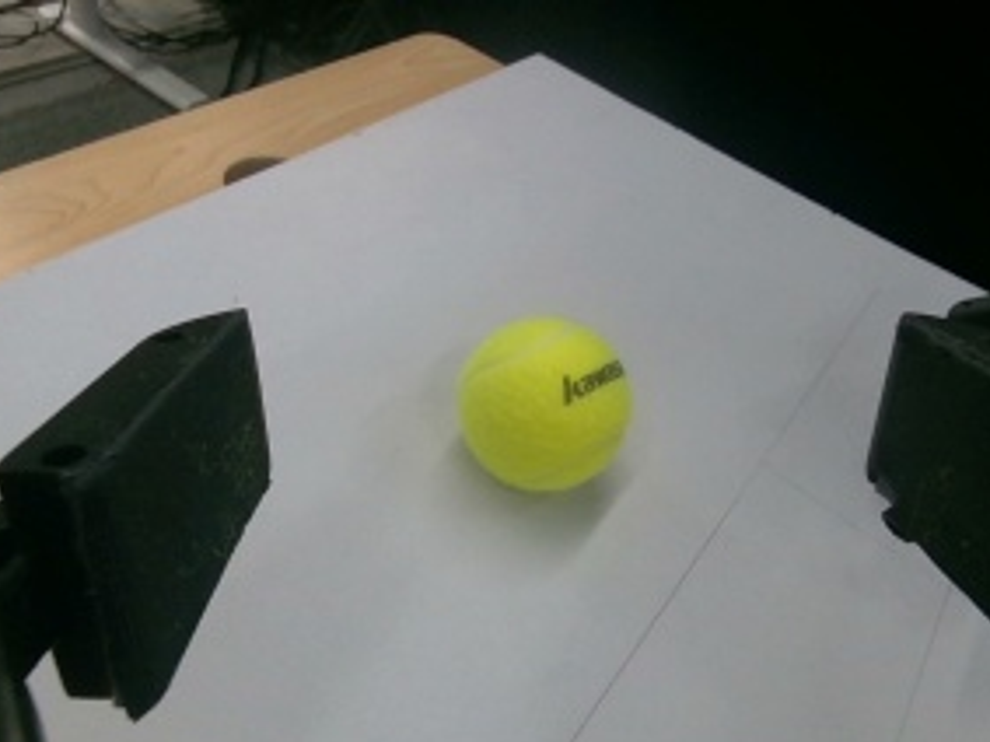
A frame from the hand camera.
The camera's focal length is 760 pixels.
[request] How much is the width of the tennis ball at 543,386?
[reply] approx. 6.3 cm
